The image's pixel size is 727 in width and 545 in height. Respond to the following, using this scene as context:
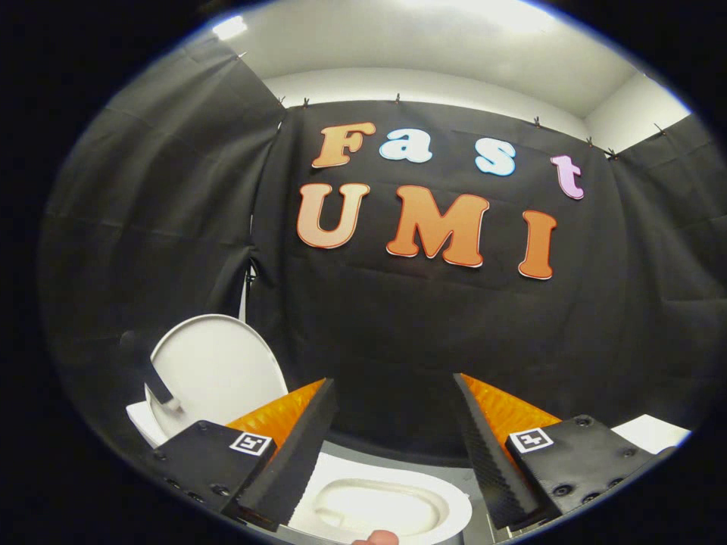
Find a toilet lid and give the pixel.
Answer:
(213, 371)

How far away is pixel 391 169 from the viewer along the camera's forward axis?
104.6 centimetres

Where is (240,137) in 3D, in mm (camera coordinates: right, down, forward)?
(-661, -781, 932)

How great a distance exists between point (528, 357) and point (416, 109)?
1.545m

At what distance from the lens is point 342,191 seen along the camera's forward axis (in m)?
1.114

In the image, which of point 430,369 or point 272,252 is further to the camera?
point 272,252

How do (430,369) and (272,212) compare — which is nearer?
(430,369)

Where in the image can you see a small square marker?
(251, 442)

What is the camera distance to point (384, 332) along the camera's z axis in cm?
102.5

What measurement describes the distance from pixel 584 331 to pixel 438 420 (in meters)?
0.840

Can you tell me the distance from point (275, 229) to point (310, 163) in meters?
0.451

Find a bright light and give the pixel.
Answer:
[229, 27]

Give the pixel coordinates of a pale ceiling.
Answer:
(433,45)

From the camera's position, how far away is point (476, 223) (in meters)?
0.916

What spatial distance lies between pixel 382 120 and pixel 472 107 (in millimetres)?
560

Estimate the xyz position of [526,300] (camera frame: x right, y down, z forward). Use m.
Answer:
(0.662, 0.134, 0.831)

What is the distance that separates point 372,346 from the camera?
3.419 feet

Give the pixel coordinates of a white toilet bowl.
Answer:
(382, 506)

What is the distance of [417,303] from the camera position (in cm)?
98.0

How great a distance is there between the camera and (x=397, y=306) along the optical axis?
1008 millimetres

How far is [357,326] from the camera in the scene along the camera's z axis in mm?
1070
